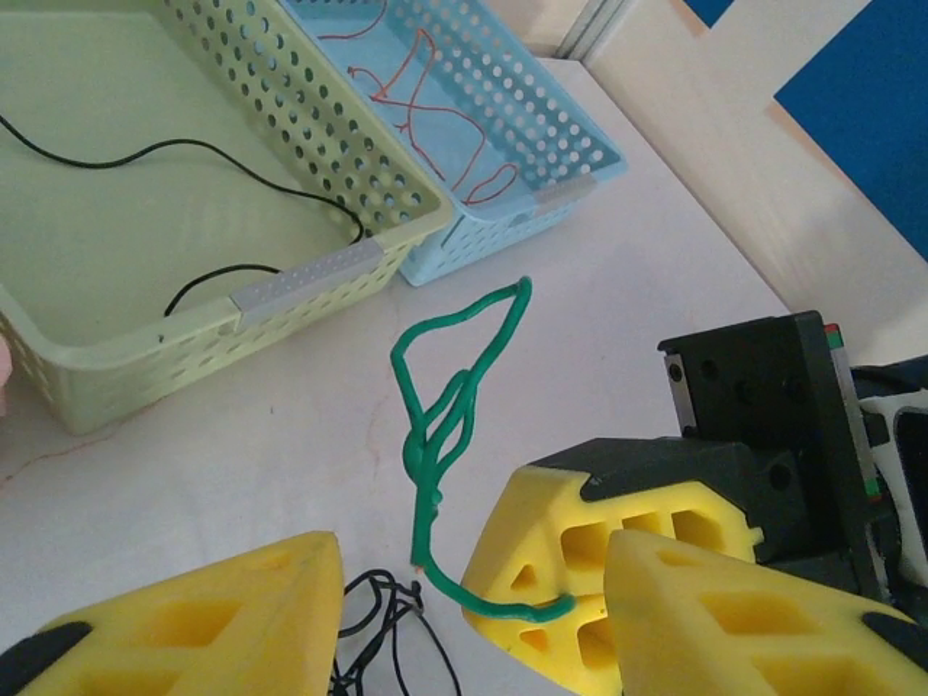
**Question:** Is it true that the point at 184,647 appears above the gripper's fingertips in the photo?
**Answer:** no

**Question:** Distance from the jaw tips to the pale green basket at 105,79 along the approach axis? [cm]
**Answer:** ~31.5 cm

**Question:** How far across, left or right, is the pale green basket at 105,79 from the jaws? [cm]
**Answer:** 22.6 cm to the left

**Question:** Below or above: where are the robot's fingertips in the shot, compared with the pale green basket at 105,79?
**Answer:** below

